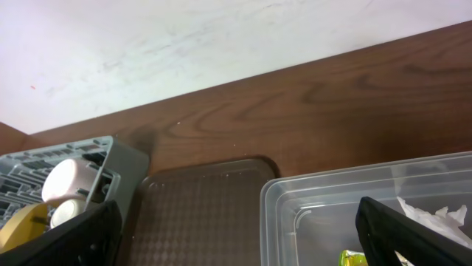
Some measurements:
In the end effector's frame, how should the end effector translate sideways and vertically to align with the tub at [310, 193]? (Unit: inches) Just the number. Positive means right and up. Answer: (3.7, -4.8)
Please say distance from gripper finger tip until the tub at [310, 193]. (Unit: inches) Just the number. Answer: 9.0
